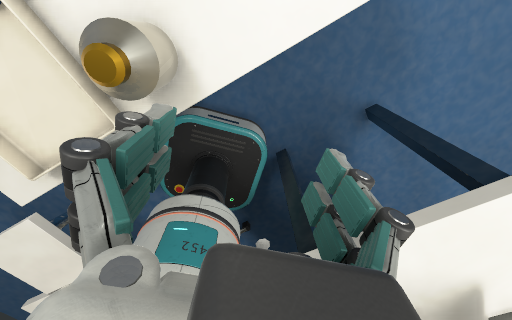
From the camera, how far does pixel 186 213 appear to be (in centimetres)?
58.2

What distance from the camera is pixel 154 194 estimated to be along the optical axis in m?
1.36

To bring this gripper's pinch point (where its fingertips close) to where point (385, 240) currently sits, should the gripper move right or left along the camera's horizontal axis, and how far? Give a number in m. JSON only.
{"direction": "right", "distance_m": 0.055}

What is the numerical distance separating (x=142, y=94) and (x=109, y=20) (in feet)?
0.26

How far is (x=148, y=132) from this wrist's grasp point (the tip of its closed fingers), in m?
0.07

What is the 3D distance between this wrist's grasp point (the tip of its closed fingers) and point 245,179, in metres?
0.94

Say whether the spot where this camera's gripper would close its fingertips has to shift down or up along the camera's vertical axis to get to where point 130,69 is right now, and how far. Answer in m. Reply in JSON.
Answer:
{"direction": "up", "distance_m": 0.101}

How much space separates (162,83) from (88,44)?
8.3 cm

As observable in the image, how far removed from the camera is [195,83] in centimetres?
34.8

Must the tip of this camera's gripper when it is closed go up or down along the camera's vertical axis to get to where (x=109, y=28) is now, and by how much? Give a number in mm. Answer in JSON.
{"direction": "up", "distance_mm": 141}

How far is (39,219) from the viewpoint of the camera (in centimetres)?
86.3

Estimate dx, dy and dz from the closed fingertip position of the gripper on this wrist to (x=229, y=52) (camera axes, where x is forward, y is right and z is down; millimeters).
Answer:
(179, -32, -160)

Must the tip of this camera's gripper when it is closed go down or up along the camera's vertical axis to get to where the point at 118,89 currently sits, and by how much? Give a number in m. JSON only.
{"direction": "up", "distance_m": 0.085}

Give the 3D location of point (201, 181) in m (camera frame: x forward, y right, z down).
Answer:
(0.826, -0.199, 0.078)

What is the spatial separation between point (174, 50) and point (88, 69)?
124 millimetres

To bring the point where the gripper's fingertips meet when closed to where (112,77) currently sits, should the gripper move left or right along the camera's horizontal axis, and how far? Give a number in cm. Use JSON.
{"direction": "left", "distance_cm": 13.9}

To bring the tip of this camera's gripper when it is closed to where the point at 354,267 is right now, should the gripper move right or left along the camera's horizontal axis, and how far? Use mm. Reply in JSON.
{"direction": "right", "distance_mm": 22}

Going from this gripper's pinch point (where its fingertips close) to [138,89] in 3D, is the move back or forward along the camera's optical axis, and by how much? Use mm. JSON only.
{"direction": "forward", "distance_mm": 116}

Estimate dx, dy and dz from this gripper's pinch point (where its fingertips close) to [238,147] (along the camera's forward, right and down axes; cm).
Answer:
(84.9, -7.0, -5.9)

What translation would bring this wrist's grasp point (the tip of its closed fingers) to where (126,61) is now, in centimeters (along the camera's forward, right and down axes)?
(8.5, -12.8, -10.6)
